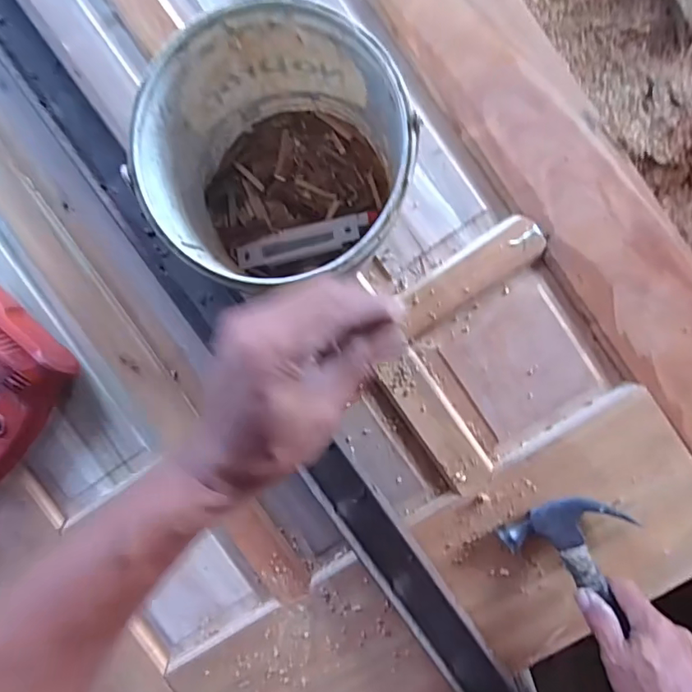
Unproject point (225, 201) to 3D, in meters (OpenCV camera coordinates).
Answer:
(-0.117, -0.140, 0.487)

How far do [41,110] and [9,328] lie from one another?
0.723 feet

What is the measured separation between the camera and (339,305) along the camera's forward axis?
0.794ft

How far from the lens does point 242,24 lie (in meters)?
0.34

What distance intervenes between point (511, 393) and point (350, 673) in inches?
14.30

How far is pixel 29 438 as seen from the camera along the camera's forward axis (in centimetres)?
54.4

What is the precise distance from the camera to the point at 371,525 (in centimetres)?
53.9

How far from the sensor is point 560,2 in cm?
84.7

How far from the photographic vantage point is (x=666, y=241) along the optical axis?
1.624 feet

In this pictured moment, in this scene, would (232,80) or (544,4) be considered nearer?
(232,80)

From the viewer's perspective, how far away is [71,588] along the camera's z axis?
0.776 ft

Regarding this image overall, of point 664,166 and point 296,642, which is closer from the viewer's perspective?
point 296,642

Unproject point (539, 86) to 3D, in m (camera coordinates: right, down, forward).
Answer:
(0.183, -0.247, 0.491)

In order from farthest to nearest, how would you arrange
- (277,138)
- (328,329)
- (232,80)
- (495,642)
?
1. (495,642)
2. (277,138)
3. (232,80)
4. (328,329)

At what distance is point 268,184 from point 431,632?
1.647 feet

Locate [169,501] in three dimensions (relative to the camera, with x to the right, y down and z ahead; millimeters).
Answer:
(-89, 79, 251)

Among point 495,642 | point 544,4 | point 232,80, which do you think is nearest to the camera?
point 232,80

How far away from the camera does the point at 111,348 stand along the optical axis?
0.55 m

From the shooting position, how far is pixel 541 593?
0.53 metres

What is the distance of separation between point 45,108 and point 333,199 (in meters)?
0.30

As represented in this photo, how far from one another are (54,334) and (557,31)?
2.968 ft

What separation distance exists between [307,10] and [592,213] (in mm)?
326

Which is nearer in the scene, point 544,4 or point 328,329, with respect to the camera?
point 328,329
